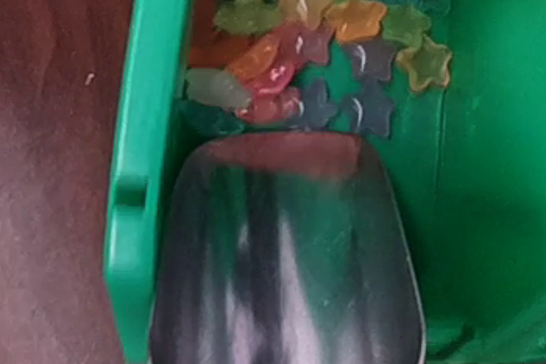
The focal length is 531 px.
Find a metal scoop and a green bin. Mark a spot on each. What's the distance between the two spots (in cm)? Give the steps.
Metal scoop: at (286, 285), depth ~ 10.7 cm
Green bin: at (137, 144), depth ~ 10.1 cm
Difference across the image ~ 4.1 cm
Depth difference = 10.7 - 10.1 = 0.6 cm
Total distance = sqrt(difference across the image**2 + depth difference**2) = sqrt(4.1**2 + 0.6**2) = 4.1 cm
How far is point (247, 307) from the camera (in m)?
0.104
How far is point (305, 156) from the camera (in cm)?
12.7
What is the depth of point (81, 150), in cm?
17.9
